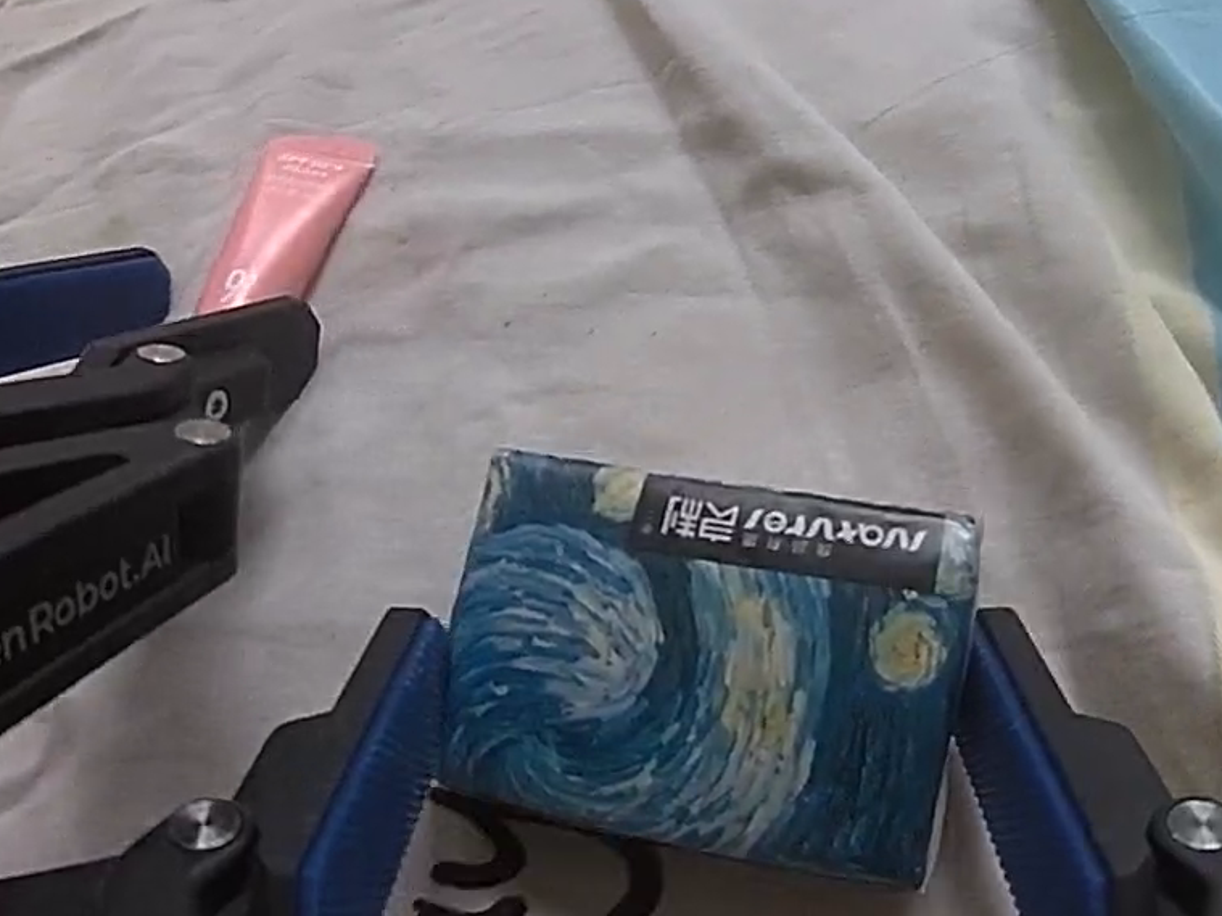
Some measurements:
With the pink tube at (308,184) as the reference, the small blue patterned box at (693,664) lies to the right in the picture.
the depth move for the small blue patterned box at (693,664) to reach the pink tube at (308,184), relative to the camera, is farther
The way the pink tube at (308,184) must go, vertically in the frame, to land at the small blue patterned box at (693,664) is down.
